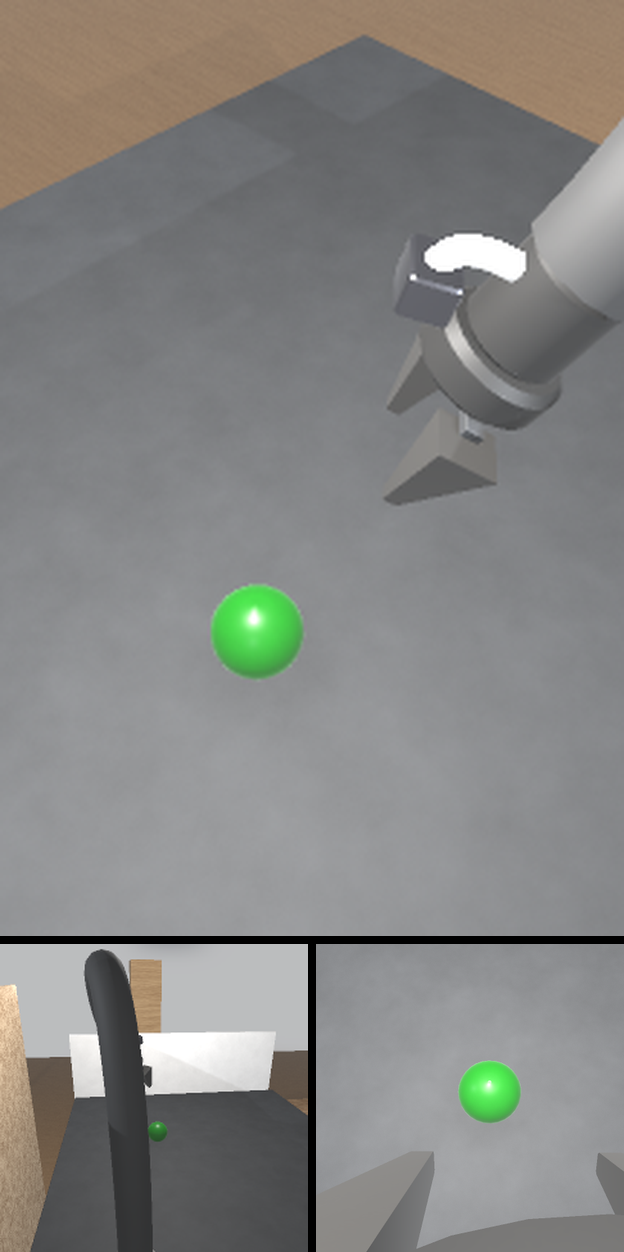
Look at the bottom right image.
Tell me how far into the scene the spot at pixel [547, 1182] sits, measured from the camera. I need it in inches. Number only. 12.7
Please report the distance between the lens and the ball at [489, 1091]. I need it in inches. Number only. 11.2
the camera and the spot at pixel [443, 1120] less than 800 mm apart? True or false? True
